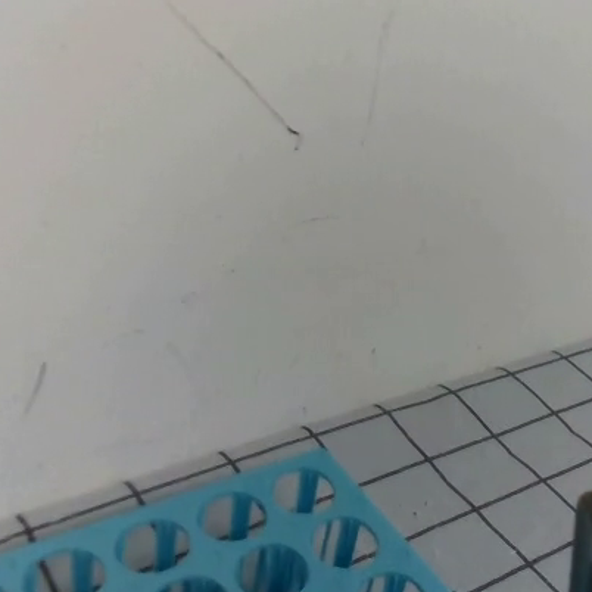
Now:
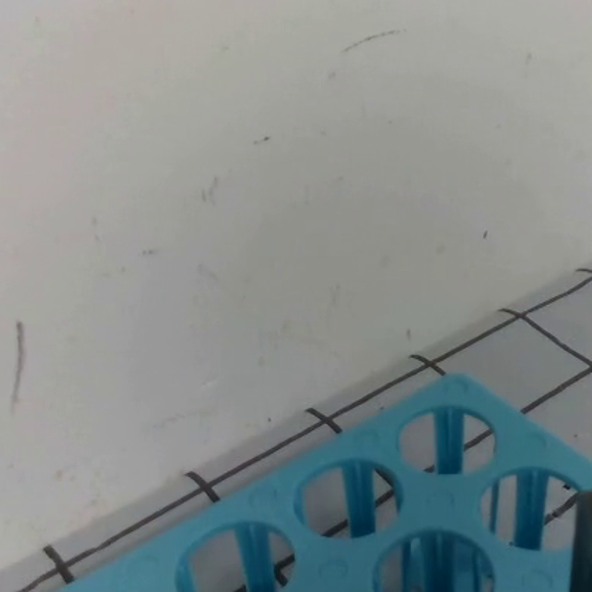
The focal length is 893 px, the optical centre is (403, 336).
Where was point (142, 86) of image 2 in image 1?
[158, 234]
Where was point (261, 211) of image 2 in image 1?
[216, 316]
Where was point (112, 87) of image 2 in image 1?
[140, 233]
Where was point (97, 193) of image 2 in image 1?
[114, 293]
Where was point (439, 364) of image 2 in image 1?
[320, 437]
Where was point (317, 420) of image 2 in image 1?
[224, 461]
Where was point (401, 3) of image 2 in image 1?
[335, 204]
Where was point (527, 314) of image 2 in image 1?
[392, 412]
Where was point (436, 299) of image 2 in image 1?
[327, 390]
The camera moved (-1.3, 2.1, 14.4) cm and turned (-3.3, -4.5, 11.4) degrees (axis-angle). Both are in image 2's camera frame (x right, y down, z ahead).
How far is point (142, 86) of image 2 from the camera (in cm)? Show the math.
Same point in image 1: (158, 234)
Lens distortion: small
With the camera's turn undone = (158, 234) rotated by (3.3, 4.5, -11.4) degrees = (210, 227)
Disparity in y = 227 − 86 = 141 px
Pixels from centre = 227 − 336 = -109 px
Depth = (focal length × move down − pixels from centre × move ahead) ÷ disparity = (893 × 2.1 − (-109) × 14.4) ÷ 141 = (1875.3 − (-1569.6)) ÷ 141 = 3444.9 ÷ 141 = 24.4 cm
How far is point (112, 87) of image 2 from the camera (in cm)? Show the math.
Same point in image 1: (140, 233)
Lens distortion: small
With the camera's turn undone = (140, 233) rotated by (3.3, 4.5, -11.4) degrees = (193, 230)
Disparity in y = 230 − 87 = 143 px
Pixels from centre = 230 − 336 = -106 px
Depth = (focal length × move down − pixels from centre × move ahead) ÷ disparity = (893 × 2.1 − (-106) × 14.4) ÷ 143 = (1875.3 − (-1526.4)) ÷ 143 = 3401.7 ÷ 143 = 23.8 cm
